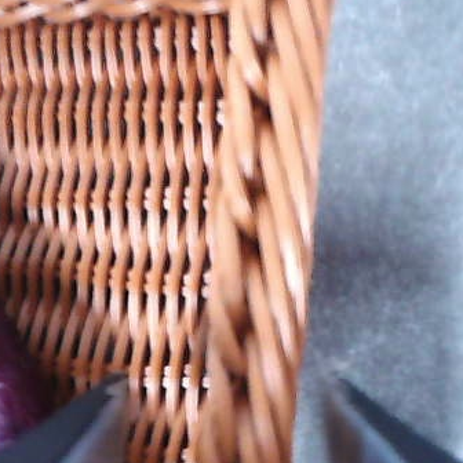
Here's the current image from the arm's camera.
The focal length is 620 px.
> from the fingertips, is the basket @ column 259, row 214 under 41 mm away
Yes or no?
no
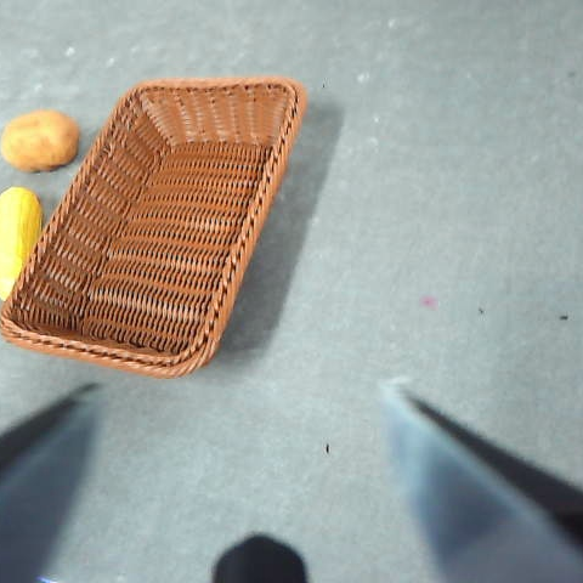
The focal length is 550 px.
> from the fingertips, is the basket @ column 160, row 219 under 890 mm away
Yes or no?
yes
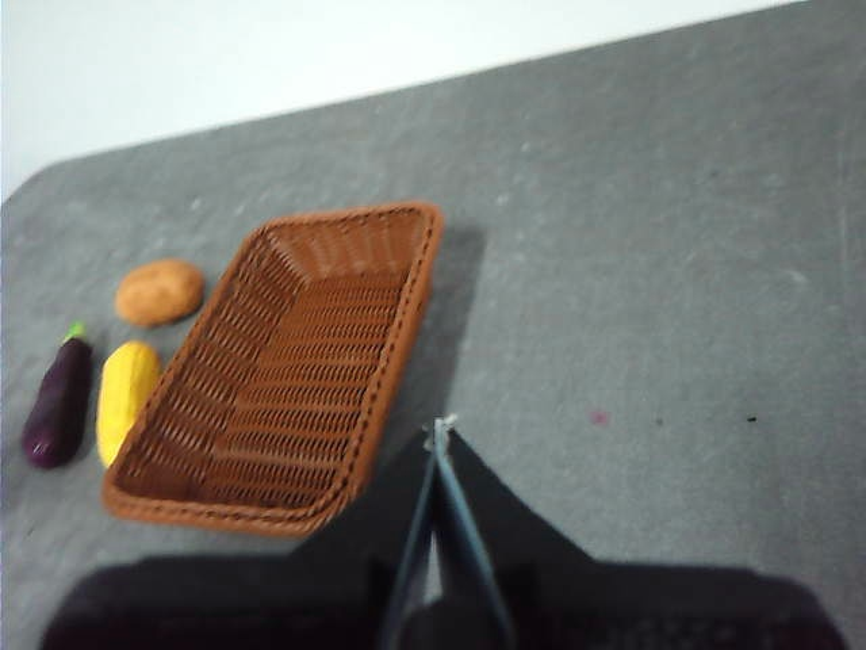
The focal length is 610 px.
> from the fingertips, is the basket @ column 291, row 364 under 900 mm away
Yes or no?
yes
